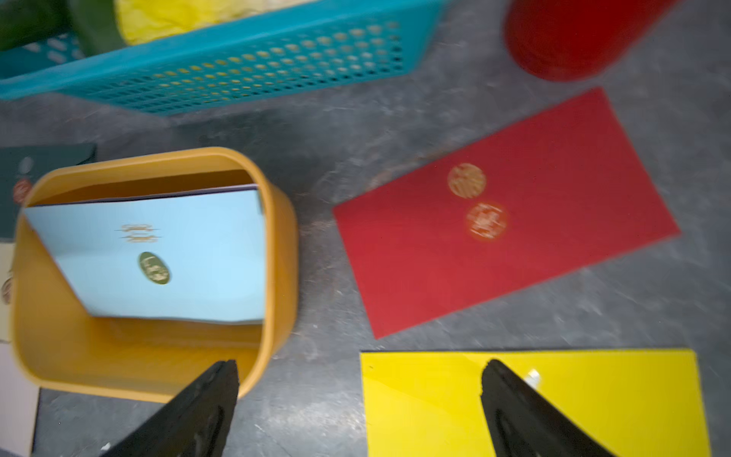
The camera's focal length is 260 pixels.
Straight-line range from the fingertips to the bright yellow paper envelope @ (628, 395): 20.3 cm.
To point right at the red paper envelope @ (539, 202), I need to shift 13.4 cm right and 1.8 cm up.
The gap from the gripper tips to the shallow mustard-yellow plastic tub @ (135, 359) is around 23.5 cm.
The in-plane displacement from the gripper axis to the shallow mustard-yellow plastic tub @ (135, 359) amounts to 19.3 cm left and 10.4 cm down.
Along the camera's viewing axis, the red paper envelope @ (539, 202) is 19.2 cm out.
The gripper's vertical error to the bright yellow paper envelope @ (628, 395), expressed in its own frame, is 8.3 cm down.
